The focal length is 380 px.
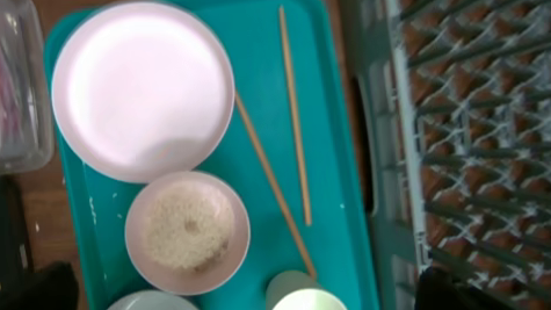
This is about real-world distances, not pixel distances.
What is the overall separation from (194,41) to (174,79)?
4.6 cm

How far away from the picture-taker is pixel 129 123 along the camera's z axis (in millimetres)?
391

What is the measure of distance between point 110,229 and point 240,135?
0.173 m

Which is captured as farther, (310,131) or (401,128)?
(310,131)

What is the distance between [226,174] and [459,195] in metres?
0.261

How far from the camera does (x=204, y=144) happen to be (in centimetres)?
39.8

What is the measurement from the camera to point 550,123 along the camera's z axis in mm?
441

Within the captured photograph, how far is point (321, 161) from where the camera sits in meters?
0.425

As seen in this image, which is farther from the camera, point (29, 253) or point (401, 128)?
point (29, 253)

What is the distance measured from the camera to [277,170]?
0.418 meters

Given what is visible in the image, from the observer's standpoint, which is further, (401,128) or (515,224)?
(515,224)

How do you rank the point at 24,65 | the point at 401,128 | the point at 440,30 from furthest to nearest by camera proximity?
1. the point at 440,30
2. the point at 24,65
3. the point at 401,128

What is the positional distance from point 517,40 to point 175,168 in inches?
15.83

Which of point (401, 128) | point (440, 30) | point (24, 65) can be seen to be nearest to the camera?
point (401, 128)

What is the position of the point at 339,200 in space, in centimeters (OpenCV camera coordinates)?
(7.0, 5.0, 42.9)

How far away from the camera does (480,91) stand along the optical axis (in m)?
0.433

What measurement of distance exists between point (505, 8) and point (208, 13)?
0.328 meters

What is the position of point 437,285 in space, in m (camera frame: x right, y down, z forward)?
(0.037, 0.030, 0.089)

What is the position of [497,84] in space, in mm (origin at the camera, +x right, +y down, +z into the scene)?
(244, -78, 432)

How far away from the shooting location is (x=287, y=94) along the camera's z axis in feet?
1.372

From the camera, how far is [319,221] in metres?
0.426

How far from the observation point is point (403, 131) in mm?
334

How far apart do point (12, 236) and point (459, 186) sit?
1.577 ft
